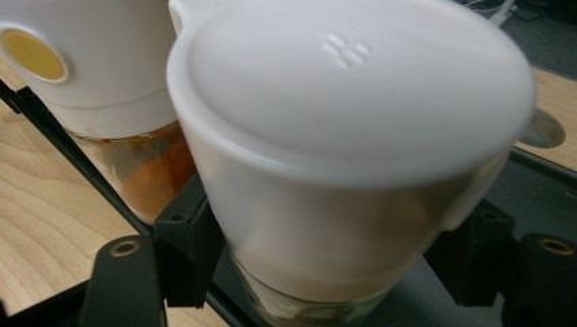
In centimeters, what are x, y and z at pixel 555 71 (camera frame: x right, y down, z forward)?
(118.3, -40.5, 129.9)

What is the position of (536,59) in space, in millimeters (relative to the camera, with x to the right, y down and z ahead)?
(1147, -480, 1354)

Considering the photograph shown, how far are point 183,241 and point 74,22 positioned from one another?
60mm

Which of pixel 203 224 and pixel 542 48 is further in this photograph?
pixel 542 48

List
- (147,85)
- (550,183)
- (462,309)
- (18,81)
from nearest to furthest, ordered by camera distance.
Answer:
1. (147,85)
2. (462,309)
3. (550,183)
4. (18,81)

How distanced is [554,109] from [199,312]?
0.32 m

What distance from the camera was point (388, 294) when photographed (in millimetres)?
149

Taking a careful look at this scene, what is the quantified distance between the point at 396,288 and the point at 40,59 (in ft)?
0.55

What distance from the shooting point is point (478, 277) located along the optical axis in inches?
2.79

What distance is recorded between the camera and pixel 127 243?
6.6cm

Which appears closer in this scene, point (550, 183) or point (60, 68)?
point (60, 68)

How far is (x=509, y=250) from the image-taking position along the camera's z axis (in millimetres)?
69

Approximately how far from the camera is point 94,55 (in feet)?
0.26

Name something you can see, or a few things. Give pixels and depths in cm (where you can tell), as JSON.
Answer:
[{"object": "orange-spice jar", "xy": [129, 156], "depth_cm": 11.2}, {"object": "white flip cap", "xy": [347, 156]}]

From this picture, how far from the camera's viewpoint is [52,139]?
21.1 cm

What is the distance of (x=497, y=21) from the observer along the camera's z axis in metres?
1.47

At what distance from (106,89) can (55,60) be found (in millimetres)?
13

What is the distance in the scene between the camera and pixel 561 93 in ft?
0.87
